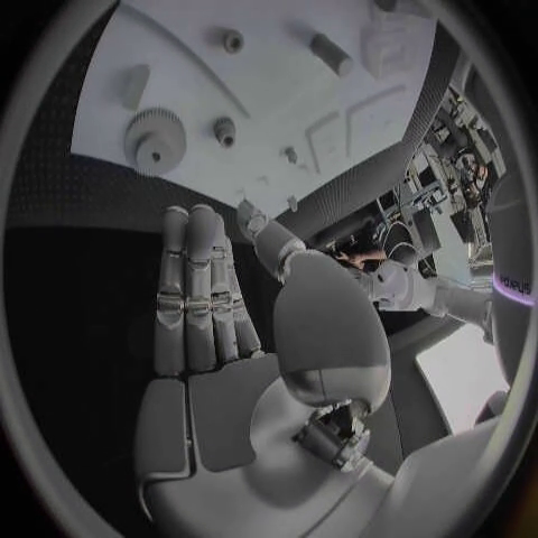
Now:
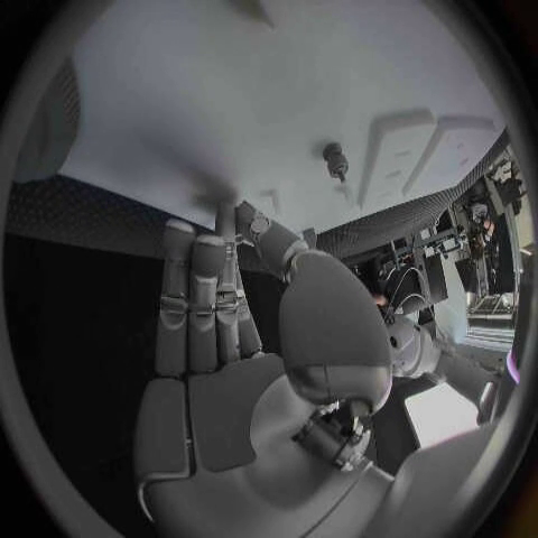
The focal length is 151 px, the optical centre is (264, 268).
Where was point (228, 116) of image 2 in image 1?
[242, 149]
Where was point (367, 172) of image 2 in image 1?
[313, 153]
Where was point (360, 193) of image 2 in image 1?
[316, 166]
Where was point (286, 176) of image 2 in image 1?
[269, 168]
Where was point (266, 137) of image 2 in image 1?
[257, 153]
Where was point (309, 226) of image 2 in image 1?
[291, 195]
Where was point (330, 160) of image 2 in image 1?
[288, 156]
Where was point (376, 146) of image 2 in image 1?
[311, 141]
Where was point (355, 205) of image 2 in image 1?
[317, 175]
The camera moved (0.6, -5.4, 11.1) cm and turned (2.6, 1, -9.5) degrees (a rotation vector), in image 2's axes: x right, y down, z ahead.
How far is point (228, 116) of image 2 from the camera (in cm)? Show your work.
Match in image 1: (242, 149)
Lens distortion: too large to triangulate
Depth ≈ 5.7 cm
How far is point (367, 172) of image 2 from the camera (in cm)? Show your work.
Match in image 1: (313, 153)
Lens distortion: too large to triangulate
Depth ≈ 10.6 cm
